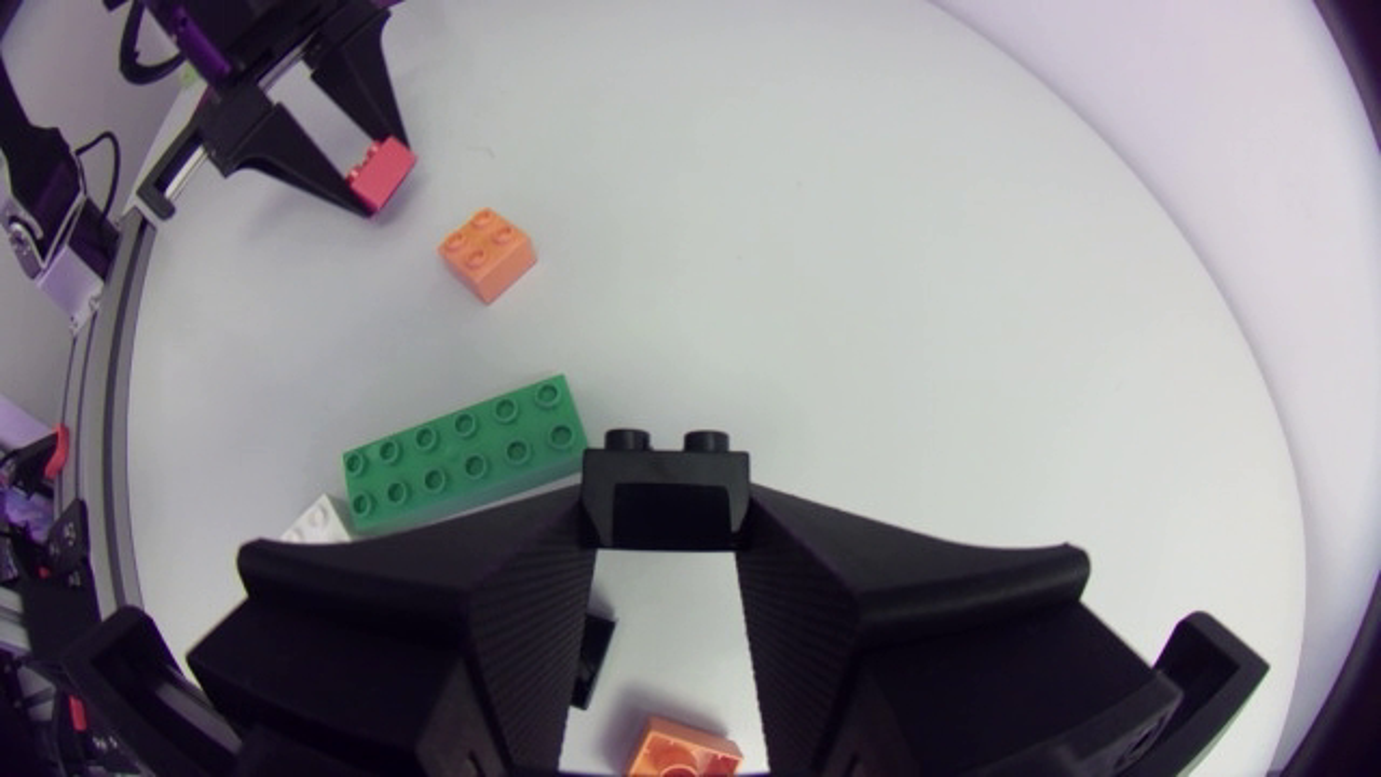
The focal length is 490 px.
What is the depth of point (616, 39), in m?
0.313
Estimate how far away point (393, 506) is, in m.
0.148
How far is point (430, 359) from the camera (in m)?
0.195
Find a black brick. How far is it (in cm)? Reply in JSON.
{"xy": [676, 480], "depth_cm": 9.7}
